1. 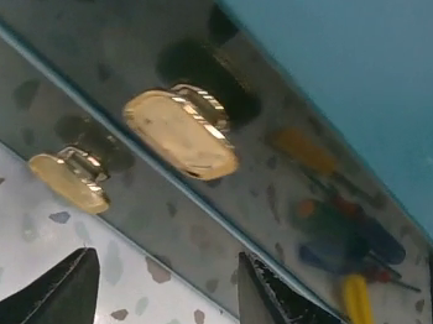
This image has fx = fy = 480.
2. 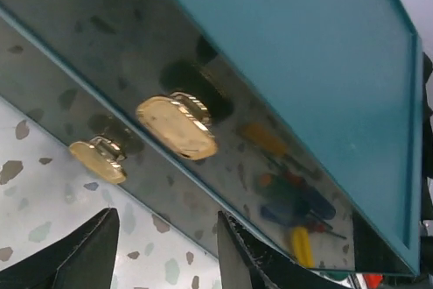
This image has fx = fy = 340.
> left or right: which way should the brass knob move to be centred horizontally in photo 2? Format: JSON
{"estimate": "right"}
